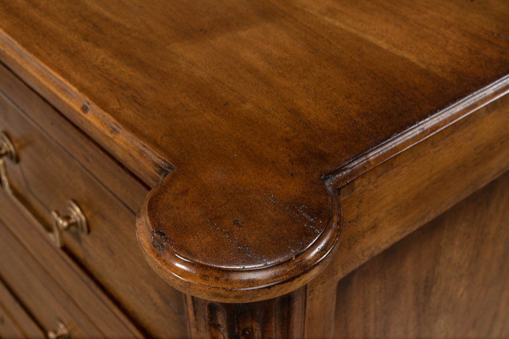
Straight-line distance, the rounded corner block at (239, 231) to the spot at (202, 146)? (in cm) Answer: 7.0cm
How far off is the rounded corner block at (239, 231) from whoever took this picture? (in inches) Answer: 15.7in
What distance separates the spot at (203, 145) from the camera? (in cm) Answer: 45.2cm
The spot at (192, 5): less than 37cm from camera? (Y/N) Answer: N
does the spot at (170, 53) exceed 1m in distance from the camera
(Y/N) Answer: N
